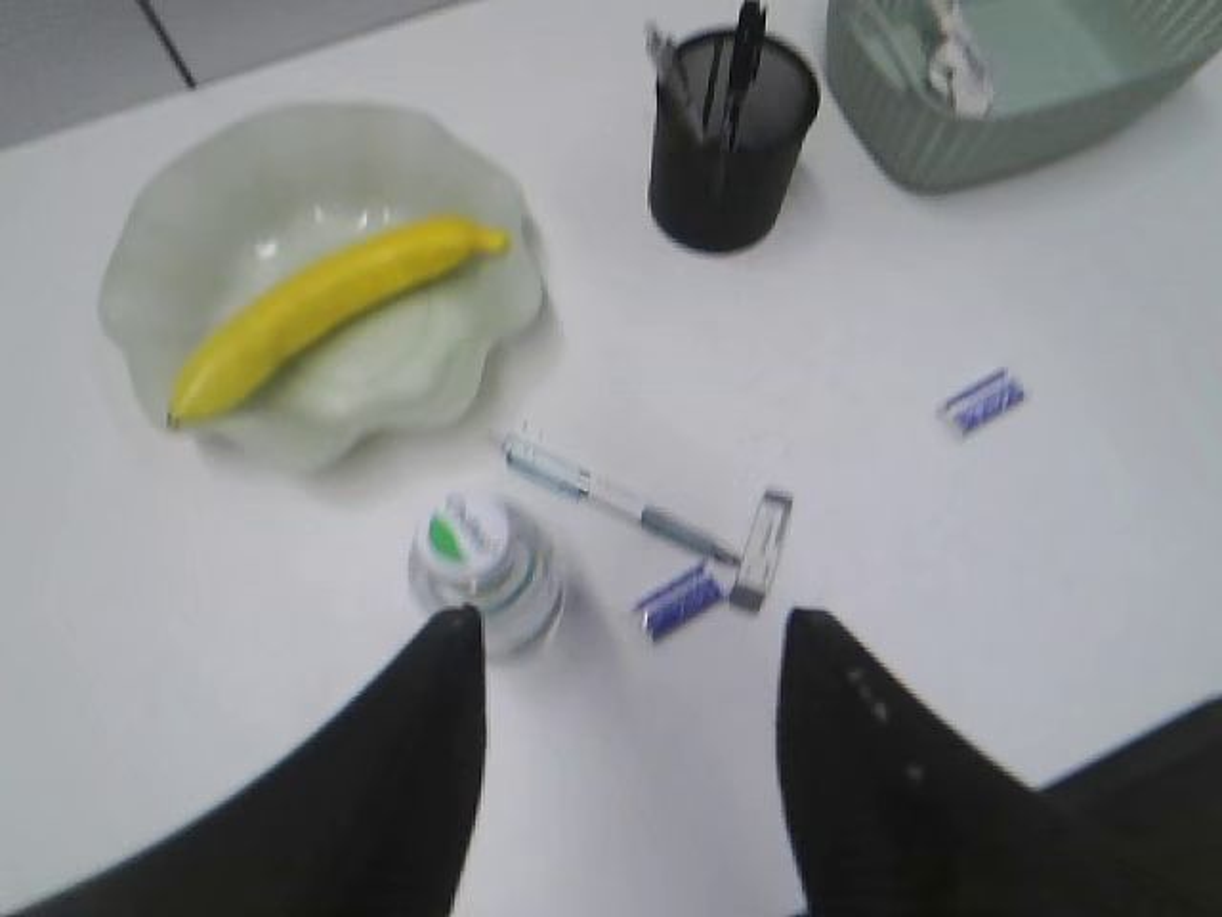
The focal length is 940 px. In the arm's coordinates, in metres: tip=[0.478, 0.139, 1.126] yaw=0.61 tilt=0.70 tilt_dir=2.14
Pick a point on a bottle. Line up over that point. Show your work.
Bottle: pixel (482, 554)
Spot straight below the gripper: (592, 739)
Offset right in the picture ≈ -0.039 m
Offset up in the picture ≈ 0.054 m
Picture right, in the arm's axes = (cos(yaw), sin(yaw)) = (cos(0.61), sin(0.61)) = (0.820, 0.573)
Picture up, in the arm's axes = (-sin(yaw), cos(yaw)) = (-0.573, 0.820)
Move = offset right × picture right + offset up × picture up = -0.039 × (0.820, 0.573) + 0.054 × (-0.573, 0.820) = (-0.063, 0.022) m
New position = tip + move = (0.478, 0.139) + (-0.063, 0.022) = (0.415, 0.161) m
Distance to move = √((-0.063)² + 0.022²) = 0.067 m
Lined up before the move (within 0.02 m)? 0.067 ≥ 0.02, so no
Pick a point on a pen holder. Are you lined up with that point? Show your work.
Pen holder: pixel (718, 180)
Spot straight below the gripper: (592, 739)
Offset right in the picture ≈ 0.059 m
Offset up in the picture ≈ 0.266 m
Picture right, in the arm's axes = (cos(yaw), sin(yaw)) = (cos(0.61), sin(0.61)) = (0.820, 0.573)
Picture up, in the arm's axes = (-sin(yaw), cos(yaw)) = (-0.573, 0.820)
Move = offset right × picture right + offset up × picture up = 0.059 × (0.820, 0.573) + 0.266 × (-0.573, 0.820) = (-0.104, 0.252) m
New position = tip + move = (0.478, 0.139) + (-0.104, 0.252) = (0.374, 0.391) m
Distance to move = √((-0.104)² + 0.252²) = 0.273 m
Lined up (within 0.02 m)? 0.273 ≥ 0.02, so no
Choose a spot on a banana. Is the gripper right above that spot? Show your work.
Banana: pixel (350, 281)
Spot straight below the gripper: (592, 739)
Offset right in the picture ≈ -0.129 m
Offset up in the picture ≈ 0.223 m
Picture right, in the arm's axes = (cos(yaw), sin(yaw)) = (cos(0.61), sin(0.61)) = (0.820, 0.573)
Picture up, in the arm's axes = (-sin(yaw), cos(yaw)) = (-0.573, 0.820)
Move = offset right × picture right + offset up × picture up = -0.129 × (0.820, 0.573) + 0.223 × (-0.573, 0.820) = (-0.234, 0.109) m
New position = tip + move = (0.478, 0.139) + (-0.234, 0.109) = (0.244, 0.248) m
Distance to move = √((-0.234)² + 0.109²) = 0.258 m
Lined up (within 0.02 m)? 0.258 ≥ 0.02, so no
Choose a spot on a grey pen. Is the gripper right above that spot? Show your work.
Grey pen: pixel (527, 459)
Spot straight below the gripper: (592, 739)
Offset right in the picture ≈ -0.036 m
Offset up in the picture ≈ 0.139 m
Picture right, in the arm's axes = (cos(yaw), sin(yaw)) = (cos(0.61), sin(0.61)) = (0.820, 0.573)
Picture up, in the arm's axes = (-sin(yaw), cos(yaw)) = (-0.573, 0.820)
Move = offset right × picture right + offset up × picture up = -0.036 × (0.820, 0.573) + 0.139 × (-0.573, 0.820) = (-0.109, 0.093) m
New position = tip + move = (0.478, 0.139) + (-0.109, 0.093) = (0.369, 0.232) m
Distance to move = √((-0.109)² + 0.093²) = 0.143 m
Lined up (within 0.02 m)? 0.143 ≥ 0.02, so no
